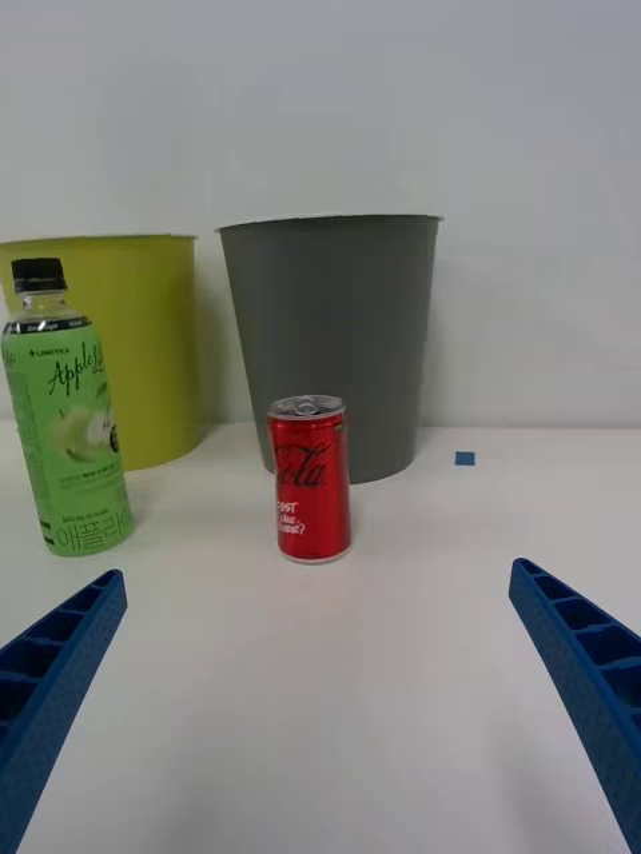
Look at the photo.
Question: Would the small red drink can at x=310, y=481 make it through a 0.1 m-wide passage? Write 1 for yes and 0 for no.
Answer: 1

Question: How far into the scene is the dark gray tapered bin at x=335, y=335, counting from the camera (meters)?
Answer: about 0.429 m

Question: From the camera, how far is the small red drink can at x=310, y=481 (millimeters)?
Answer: about 333 mm

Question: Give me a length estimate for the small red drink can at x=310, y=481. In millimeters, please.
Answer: about 112 mm

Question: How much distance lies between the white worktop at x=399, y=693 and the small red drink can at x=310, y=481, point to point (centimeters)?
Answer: about 13.4 cm

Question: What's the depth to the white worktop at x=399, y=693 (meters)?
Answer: about 0.247 m

